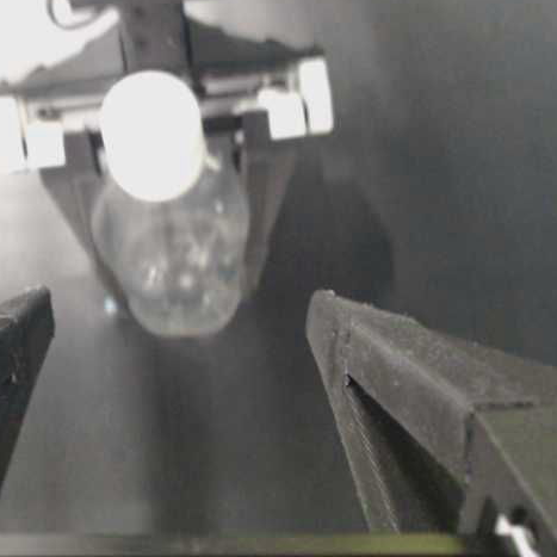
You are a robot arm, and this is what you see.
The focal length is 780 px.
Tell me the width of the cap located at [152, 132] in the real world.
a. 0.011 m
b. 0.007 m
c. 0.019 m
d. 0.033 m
d.
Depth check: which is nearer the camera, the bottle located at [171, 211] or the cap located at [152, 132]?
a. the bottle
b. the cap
b.
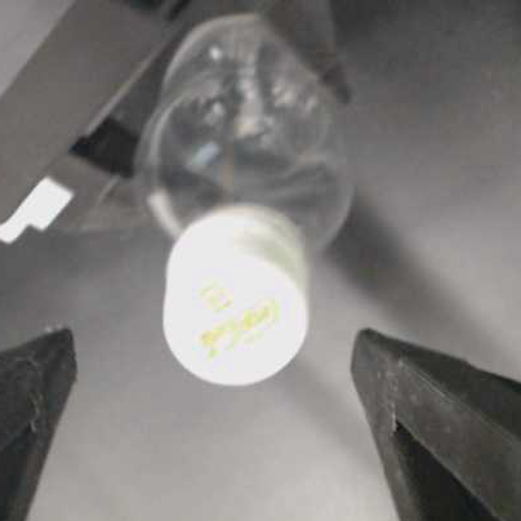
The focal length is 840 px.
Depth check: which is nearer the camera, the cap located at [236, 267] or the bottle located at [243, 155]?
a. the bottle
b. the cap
b.
